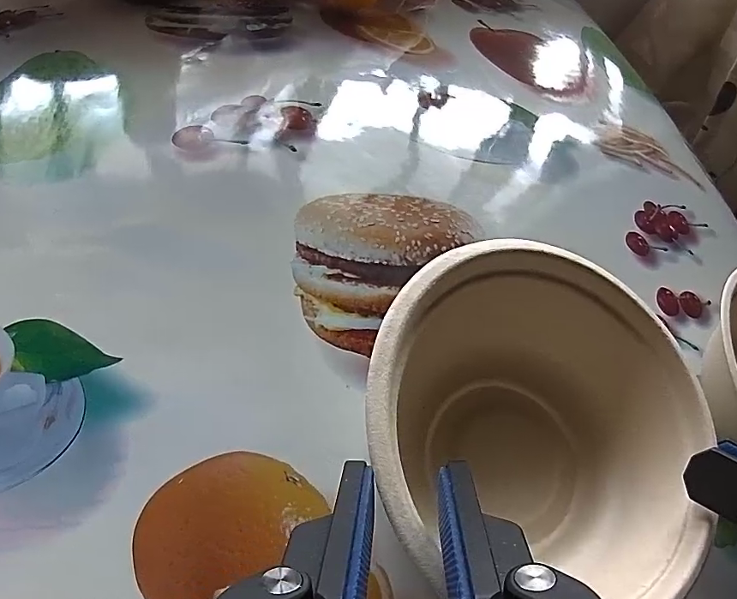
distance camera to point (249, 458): 16.0 cm.
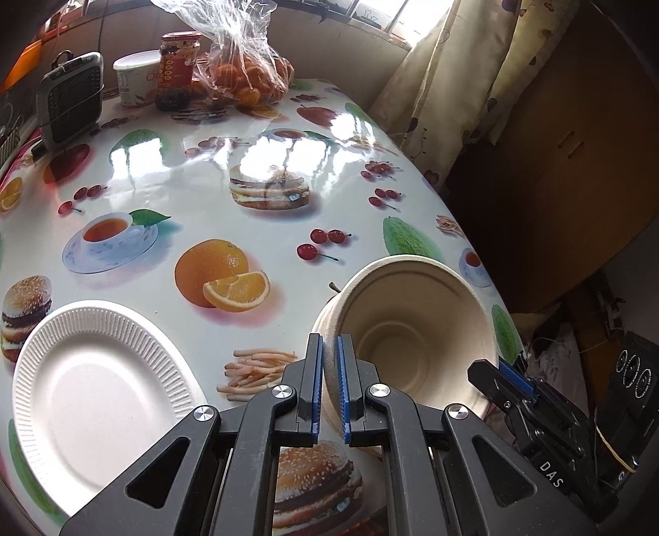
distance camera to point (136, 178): 20.6 cm.
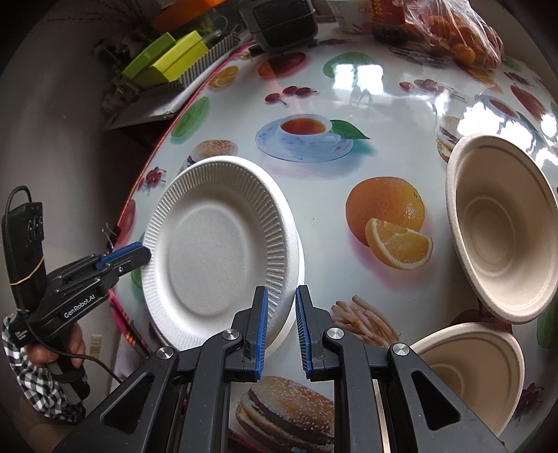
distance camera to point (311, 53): 25.2 cm.
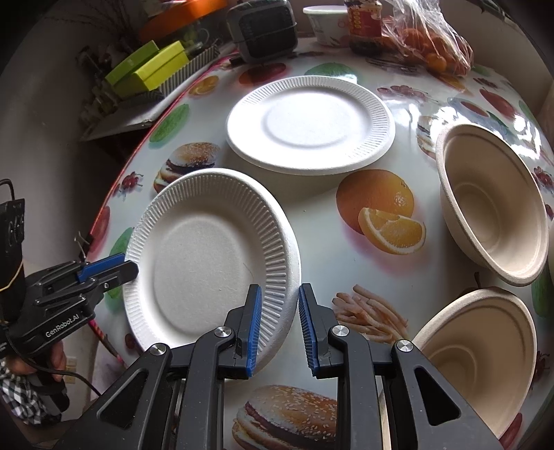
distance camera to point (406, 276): 12.9 cm.
